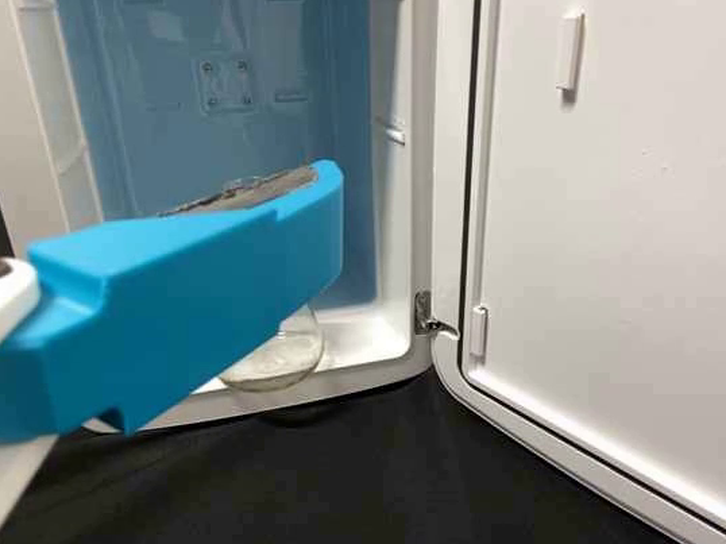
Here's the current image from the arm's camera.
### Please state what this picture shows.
The picture shows a bright blue gripper in front of an open white compartment, with a clear, rounded glass vessel partly hidden behind it.

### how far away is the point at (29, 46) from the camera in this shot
Somewhere near 31.2 cm.

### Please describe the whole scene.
A white, box-like appliance stands open on a black surface, with its door swung to the right and its back interior wall appearing blue. A bright blue gripper with a worn grey patch extends from the left in front of the opening. A clear, rounded glass vessel is partly visible behind and below the gripper.

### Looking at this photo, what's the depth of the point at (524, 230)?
The depth is 33.6 cm.

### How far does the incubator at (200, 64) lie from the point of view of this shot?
It's 50.2 cm away.

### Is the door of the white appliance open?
Yes, the door of the white appliance is open.

